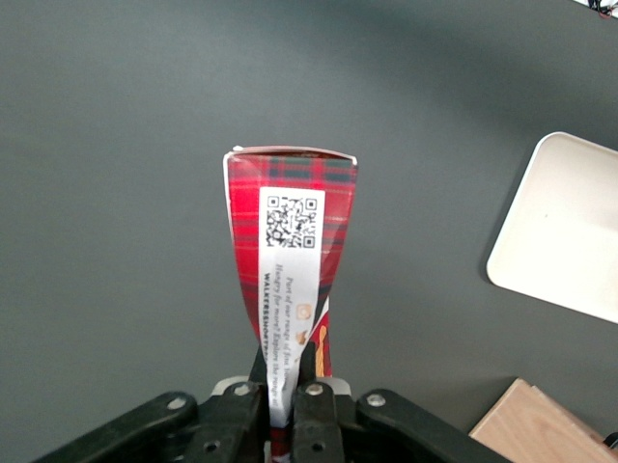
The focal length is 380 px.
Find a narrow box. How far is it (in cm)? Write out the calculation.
Position in the image: (290, 251)
Edge pixels: (290, 147), (290, 412)
Size in the image = 412 - 147 = 265 px
Physical size: about 8.6 cm
Distance = focal length * physical size / size in the image = 380 * 8.6 / 265 = 12.3 cm
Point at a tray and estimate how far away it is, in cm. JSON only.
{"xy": [565, 232], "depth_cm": 62.7}
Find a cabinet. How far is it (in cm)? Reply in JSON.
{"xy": [532, 428], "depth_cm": 60.3}
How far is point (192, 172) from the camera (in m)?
0.59
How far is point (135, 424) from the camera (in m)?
0.10
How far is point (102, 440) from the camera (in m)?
0.09
